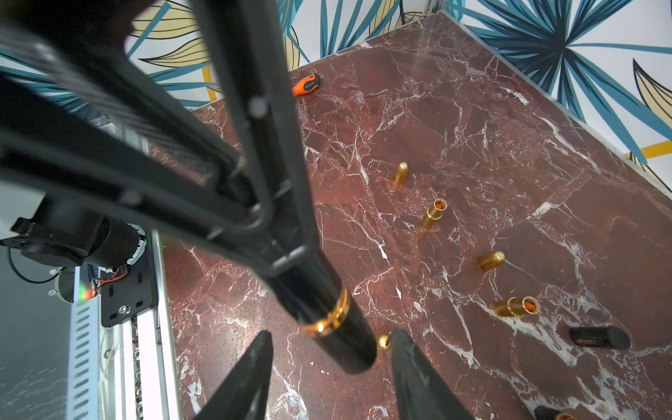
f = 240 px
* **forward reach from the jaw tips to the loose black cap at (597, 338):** 11 centimetres
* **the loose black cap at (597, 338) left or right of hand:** right
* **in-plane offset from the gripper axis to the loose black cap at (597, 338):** right: 28 centimetres; down: 14 centimetres
